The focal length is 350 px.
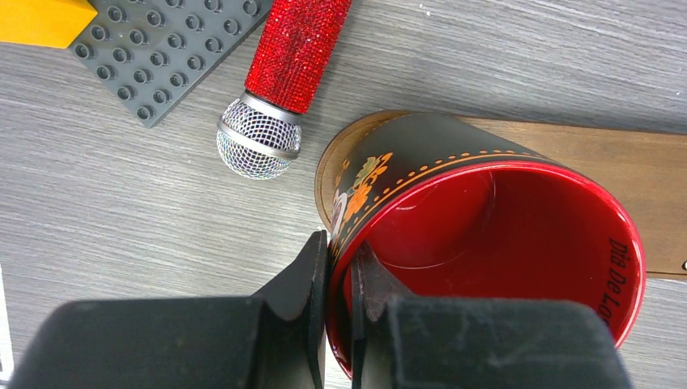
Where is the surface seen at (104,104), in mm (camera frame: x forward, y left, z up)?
(234, 161, 61)

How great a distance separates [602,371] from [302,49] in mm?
186

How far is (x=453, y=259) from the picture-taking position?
0.673 ft

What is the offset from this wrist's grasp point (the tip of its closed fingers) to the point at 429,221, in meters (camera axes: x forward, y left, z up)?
(0.060, -0.055, 0.003)

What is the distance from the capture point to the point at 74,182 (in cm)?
25.4

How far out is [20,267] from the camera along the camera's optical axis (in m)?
0.280

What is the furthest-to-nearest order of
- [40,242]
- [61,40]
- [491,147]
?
[40,242] > [61,40] > [491,147]

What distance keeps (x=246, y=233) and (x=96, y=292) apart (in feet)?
0.469

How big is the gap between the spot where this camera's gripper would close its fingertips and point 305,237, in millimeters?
121

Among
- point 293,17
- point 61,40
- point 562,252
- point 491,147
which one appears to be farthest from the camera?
point 61,40

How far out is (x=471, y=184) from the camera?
20.0 centimetres

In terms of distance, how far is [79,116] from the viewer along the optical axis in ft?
0.777

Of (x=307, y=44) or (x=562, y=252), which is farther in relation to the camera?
(x=307, y=44)

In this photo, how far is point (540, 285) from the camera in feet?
0.494

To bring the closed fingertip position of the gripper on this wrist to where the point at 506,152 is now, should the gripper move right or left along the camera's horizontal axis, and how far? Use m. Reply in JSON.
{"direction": "right", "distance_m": 0.052}

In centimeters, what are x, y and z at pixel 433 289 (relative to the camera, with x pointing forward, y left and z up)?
(19.3, -5.0, -5.2)

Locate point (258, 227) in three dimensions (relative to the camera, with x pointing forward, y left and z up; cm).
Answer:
(26.5, 6.4, -2.4)

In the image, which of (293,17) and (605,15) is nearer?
(293,17)

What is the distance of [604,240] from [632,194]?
148 mm

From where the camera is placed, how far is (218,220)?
0.862 feet

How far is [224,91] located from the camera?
0.230m

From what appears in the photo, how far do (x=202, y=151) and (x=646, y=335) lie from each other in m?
0.392

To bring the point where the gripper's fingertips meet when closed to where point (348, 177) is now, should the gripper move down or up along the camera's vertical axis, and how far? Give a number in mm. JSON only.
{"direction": "up", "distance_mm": 27}

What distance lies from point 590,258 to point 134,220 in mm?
285

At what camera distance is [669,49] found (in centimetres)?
21.9

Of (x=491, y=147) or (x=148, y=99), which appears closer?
(x=491, y=147)

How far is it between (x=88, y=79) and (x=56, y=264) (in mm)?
155
